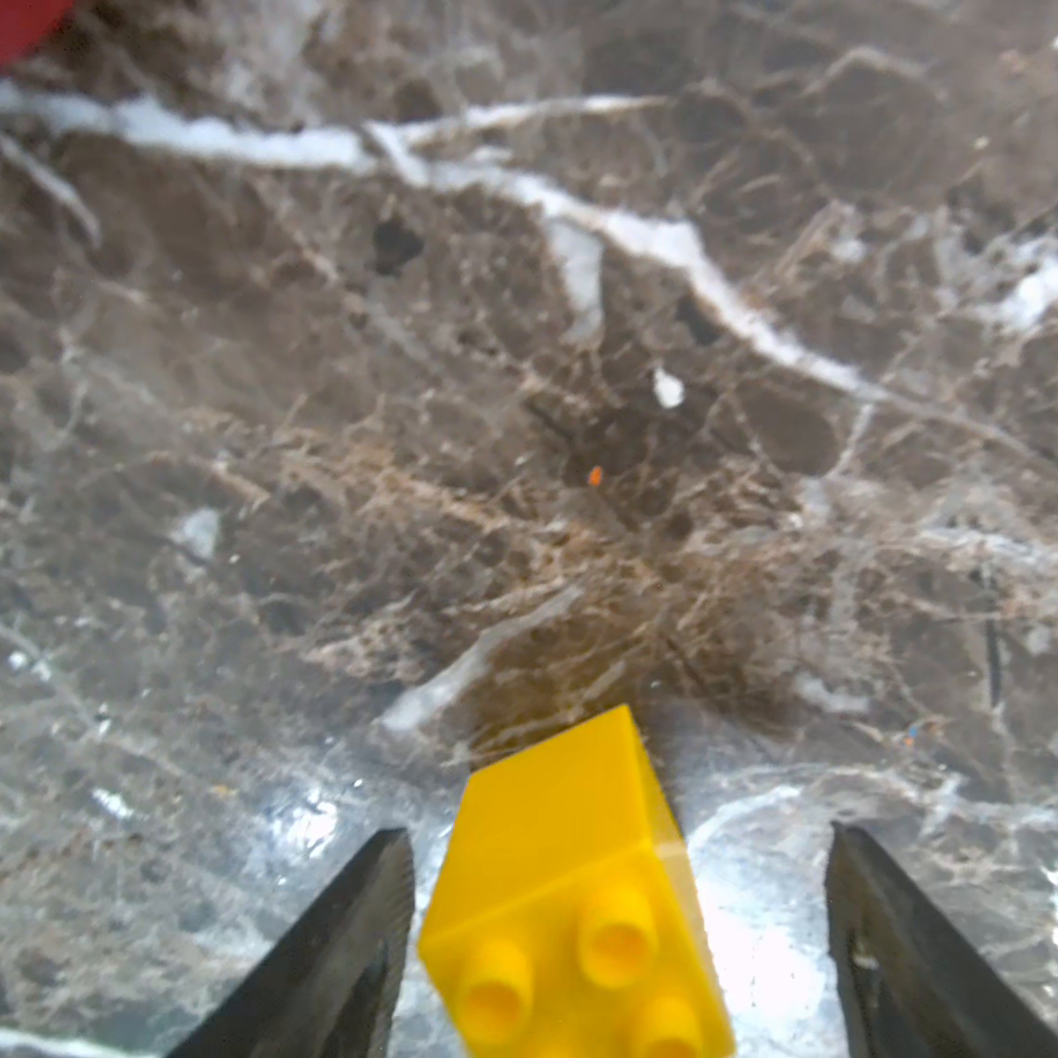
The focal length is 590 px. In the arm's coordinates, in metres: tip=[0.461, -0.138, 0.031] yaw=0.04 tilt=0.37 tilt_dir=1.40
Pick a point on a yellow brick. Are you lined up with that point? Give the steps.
Yellow brick: pixel (580, 935)
Going straight down, the gripper lands at: (617, 865)
Gap right in the picture ≈ -0.006 m
Gap up in the picture ≈ 0.008 m (measured parallel to the ground, though from here the point appears below the landing spot)
Picture right, in the arm's axes = (cos(yaw), sin(yaw)) = (cos(0.04), sin(0.04)) = (0.999, 0.040)
Picture up, in the arm's axes = (-sin(yaw), cos(yaw)) = (-0.040, 0.999)
Move = gap right * picture right + gap up * picture up = -0.006 * (0.999, 0.040) + 0.008 * (-0.040, 0.999) = (-0.006, 0.008) m
Target = tip + move = (0.461, -0.138) + (-0.006, 0.008) = (0.455, -0.130) m
Length of the move = sqrt((-0.006)^2 + 0.008^2) = 0.010 m
Lined up (within 0.02 m)? 0.010 < 0.02, so yes
